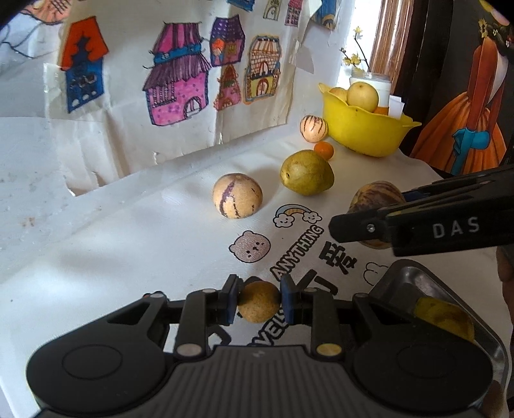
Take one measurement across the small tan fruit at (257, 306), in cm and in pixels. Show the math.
Real size ≈ 2.6 cm
Endpoints: (254, 323), (264, 280)
Size in pixels = √((264 - 254)² + (323 - 280)²) = 44 px
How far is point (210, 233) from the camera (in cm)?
22.5
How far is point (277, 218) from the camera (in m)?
0.26
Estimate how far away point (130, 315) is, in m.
0.08
